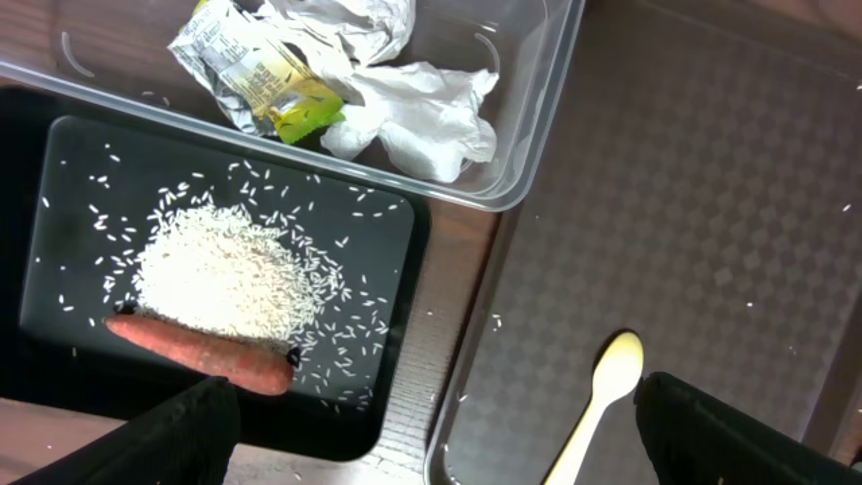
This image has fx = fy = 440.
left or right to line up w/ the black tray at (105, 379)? left
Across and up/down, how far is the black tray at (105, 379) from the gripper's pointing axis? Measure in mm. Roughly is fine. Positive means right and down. -232, 149
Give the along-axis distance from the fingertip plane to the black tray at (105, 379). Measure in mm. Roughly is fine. 161
